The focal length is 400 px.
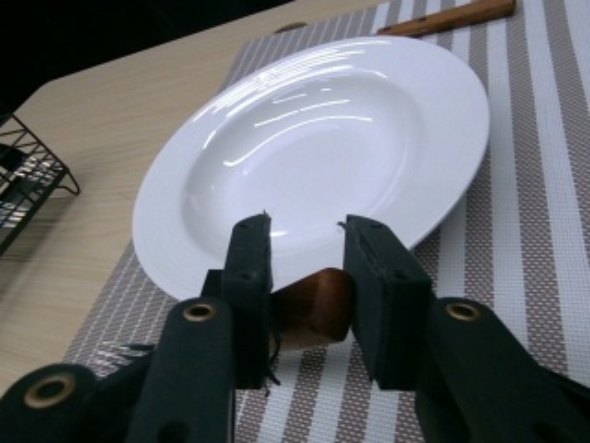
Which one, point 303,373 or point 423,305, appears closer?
point 423,305

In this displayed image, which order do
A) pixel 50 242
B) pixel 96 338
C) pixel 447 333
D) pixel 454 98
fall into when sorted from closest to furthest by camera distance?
1. pixel 447 333
2. pixel 454 98
3. pixel 96 338
4. pixel 50 242

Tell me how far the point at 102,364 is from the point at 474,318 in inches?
8.98

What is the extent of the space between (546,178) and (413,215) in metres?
0.076

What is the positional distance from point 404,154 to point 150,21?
1730mm

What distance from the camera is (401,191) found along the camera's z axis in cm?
19.8

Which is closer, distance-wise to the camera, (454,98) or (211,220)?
(454,98)

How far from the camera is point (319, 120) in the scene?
28.7 centimetres

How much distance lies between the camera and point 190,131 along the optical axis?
29.7 centimetres

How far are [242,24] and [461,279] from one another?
440 millimetres

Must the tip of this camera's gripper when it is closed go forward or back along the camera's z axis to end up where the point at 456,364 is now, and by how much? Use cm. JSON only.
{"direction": "back", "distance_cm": 5.3}

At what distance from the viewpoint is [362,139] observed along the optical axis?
0.259 metres

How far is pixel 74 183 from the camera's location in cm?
39.9

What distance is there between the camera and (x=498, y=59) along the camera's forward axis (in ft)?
0.881

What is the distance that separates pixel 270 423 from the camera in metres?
0.174

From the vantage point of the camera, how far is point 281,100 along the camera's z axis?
0.972 ft

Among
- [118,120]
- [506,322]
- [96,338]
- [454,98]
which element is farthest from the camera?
[118,120]

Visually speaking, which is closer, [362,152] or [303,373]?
[303,373]

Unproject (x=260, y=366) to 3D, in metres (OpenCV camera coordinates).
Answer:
(-0.007, 0.028, 0.078)

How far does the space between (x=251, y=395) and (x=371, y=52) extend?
0.222 metres

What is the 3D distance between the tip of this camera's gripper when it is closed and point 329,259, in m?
0.071

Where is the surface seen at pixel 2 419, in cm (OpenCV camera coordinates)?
(-3.8, 2.6, 4.9)

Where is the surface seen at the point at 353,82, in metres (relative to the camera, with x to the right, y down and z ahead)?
(0.039, -0.094, 0.274)

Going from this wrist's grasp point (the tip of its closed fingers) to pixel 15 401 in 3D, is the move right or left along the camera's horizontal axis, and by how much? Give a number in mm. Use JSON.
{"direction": "left", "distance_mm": 41}

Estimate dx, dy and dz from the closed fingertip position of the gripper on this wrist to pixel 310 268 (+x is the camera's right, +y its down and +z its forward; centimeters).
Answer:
(0.5, 1.5, 7.0)

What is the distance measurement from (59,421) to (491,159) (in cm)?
22.5

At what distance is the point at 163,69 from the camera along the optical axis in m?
0.509
